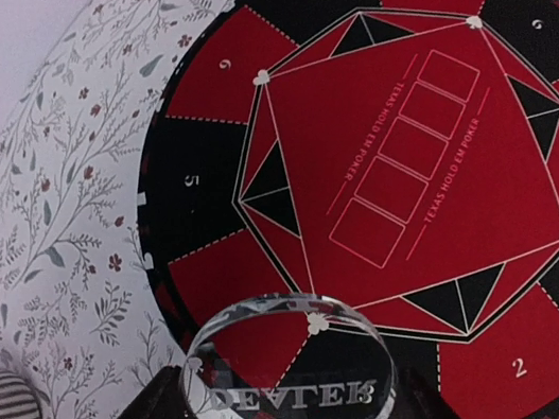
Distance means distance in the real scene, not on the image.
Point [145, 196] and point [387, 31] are 263 mm apart.
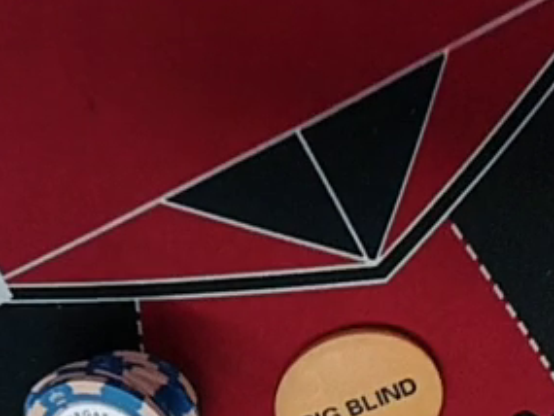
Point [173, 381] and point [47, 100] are 83 mm apart.
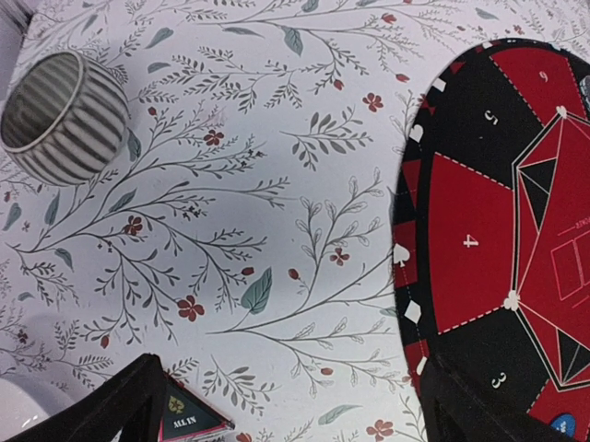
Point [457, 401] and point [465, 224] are 171 mm apart.
